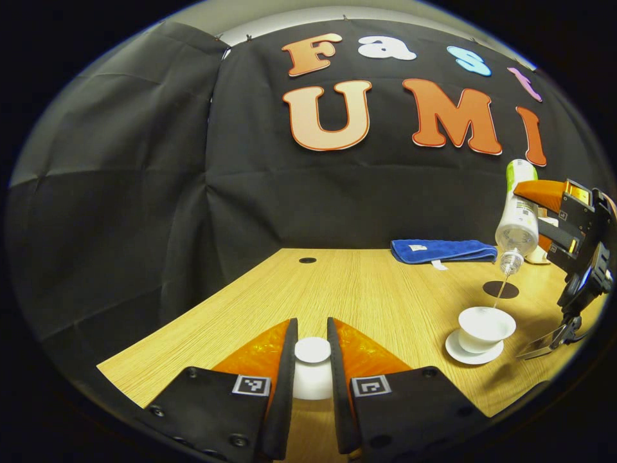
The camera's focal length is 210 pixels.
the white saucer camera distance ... 16.9 cm
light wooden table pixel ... [348, 289]
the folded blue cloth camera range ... 55.8 cm
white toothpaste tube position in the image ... white toothpaste tube not visible
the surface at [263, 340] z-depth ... 10.9 cm
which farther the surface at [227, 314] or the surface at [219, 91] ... the surface at [219, 91]
